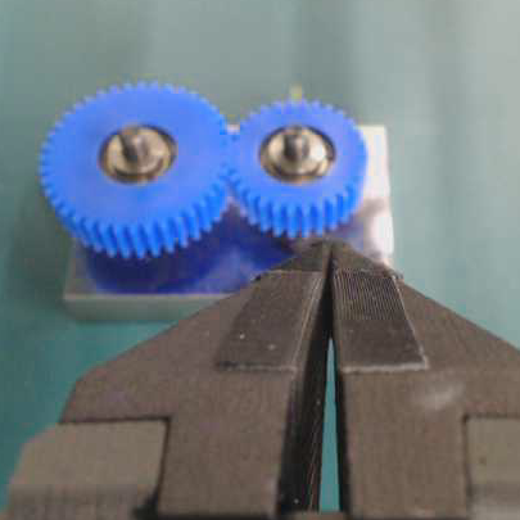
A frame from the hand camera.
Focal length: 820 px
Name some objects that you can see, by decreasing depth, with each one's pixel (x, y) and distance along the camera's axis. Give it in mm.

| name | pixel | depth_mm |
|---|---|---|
| silver metal block | [371, 231] | 399 |
| blue plastic gear | [317, 207] | 347 |
| blue plastic gear | [108, 216] | 343 |

